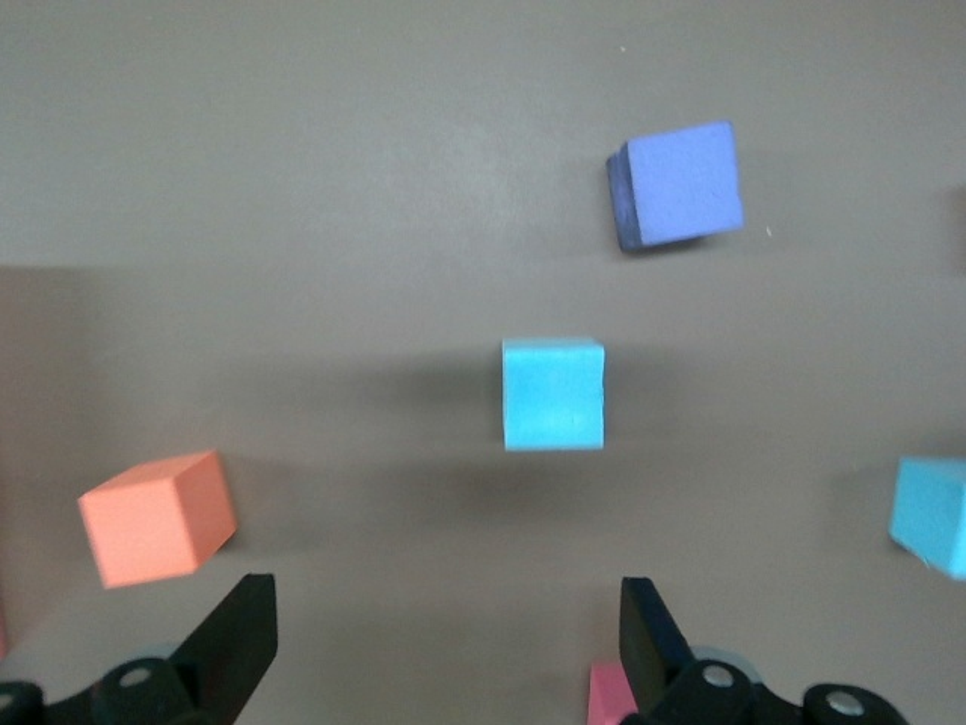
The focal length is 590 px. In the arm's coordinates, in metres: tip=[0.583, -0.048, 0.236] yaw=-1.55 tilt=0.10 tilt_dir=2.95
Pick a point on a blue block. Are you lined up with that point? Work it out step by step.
Blue block: pixel (675, 192)
Where the gripper would land: (480, 392)
Error right in the image ≈ 0.115 m
Error up in the image ≈ 0.126 m
Image right, in the arm's axes = (cos(yaw), sin(yaw)) = (cos(-1.55), sin(-1.55)) = (0.021, -1.000)
Image up, in the arm's axes = (-sin(yaw), cos(yaw)) = (1.000, 0.021)
Move = error right * image right + error up * image up = 0.115 * (0.021, -1.000) + 0.126 * (1.000, 0.021) = (0.128, -0.112) m
Target = tip + move = (0.583, -0.048) + (0.128, -0.112) = (0.711, -0.160) m
Length of the move = sqrt(0.128^2 + (-0.112)^2) = 0.170 m
Lined up (within 0.02 m)? 0.170 >= 0.02, so no
